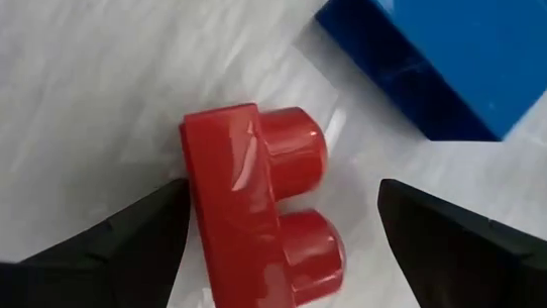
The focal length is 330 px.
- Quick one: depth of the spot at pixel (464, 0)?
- Approximately 3.7 in.
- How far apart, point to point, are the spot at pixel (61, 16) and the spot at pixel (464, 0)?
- Roughly 4.9 in.
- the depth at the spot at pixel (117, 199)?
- It's roughly 4.3 in from the lens.
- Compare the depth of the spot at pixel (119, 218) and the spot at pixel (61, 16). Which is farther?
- The more distant is the spot at pixel (61, 16).
